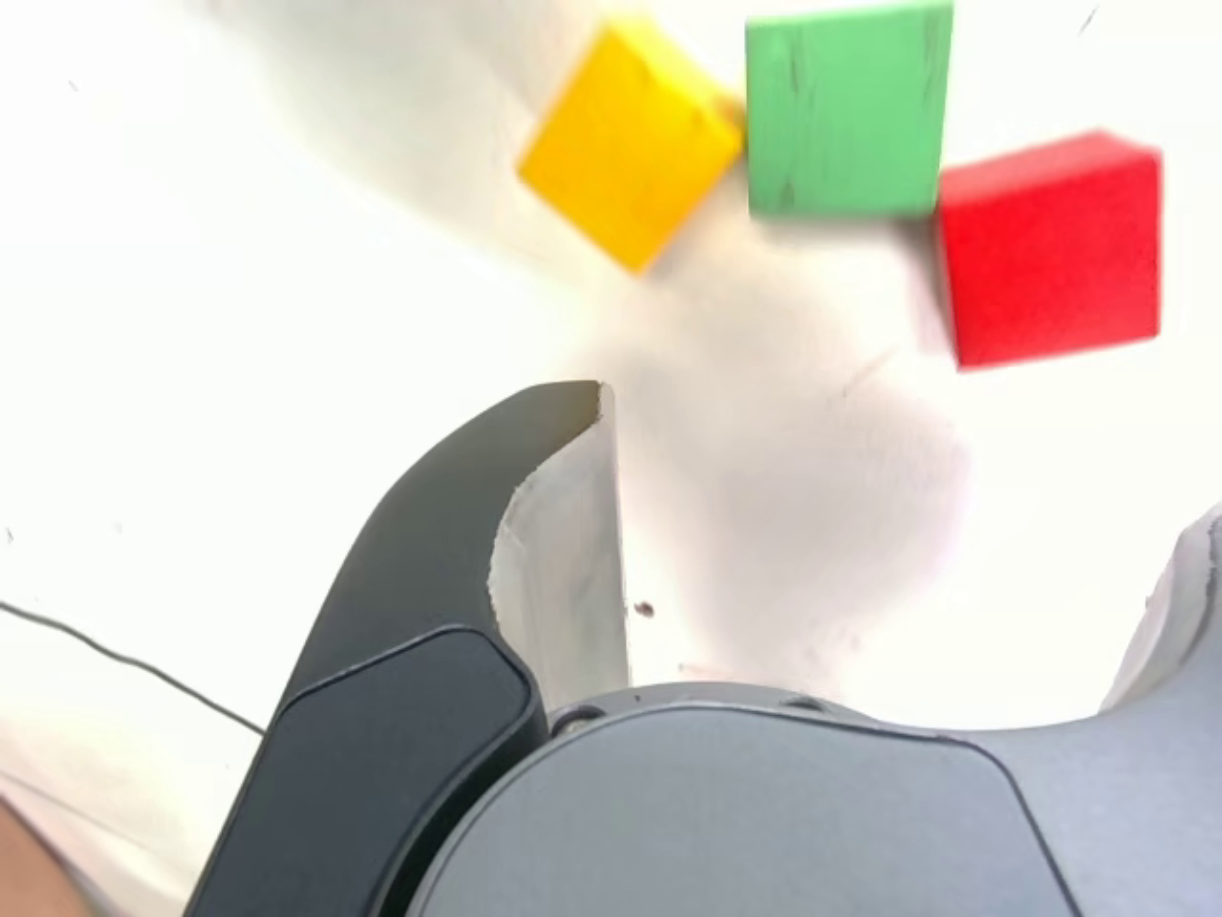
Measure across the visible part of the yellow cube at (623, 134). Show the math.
Actual size ≈ 4.0 cm
Edges: (564, 87), (704, 199)
Size in the image = √((704 − 564)² + (199 − 87)²) = 179 px
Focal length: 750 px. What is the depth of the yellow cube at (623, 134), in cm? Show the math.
Distance from the camera = focal length × actual size ÷ size in the image = 750 × 4.0 ÷ 179 = 16.8 cm
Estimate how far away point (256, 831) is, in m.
0.061
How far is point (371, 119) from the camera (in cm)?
22.2
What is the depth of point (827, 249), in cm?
20.6
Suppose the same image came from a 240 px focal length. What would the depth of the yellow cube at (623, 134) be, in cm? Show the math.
Distance from the camera = focal length × actual size ÷ size in the image = 240 × 4.0 ÷ 179 = 5.4 cm
